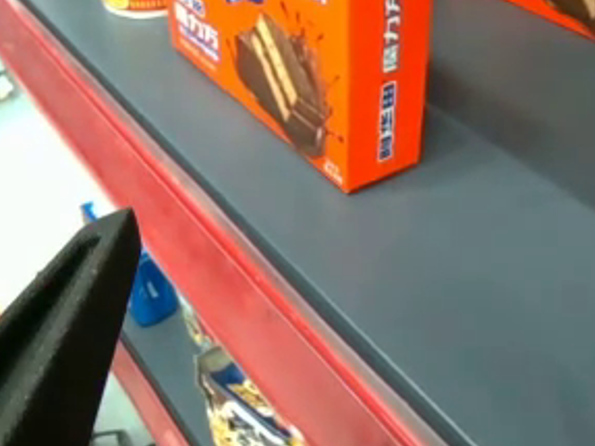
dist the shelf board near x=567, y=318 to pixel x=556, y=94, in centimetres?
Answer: about 17.3 centimetres
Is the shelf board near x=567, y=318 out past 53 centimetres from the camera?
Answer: no
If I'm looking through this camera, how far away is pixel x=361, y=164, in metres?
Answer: about 0.319 metres
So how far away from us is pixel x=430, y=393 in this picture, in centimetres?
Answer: about 24.0 centimetres
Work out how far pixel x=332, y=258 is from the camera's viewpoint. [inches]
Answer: about 11.5 inches
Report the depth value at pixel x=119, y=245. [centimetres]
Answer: about 11.5 centimetres
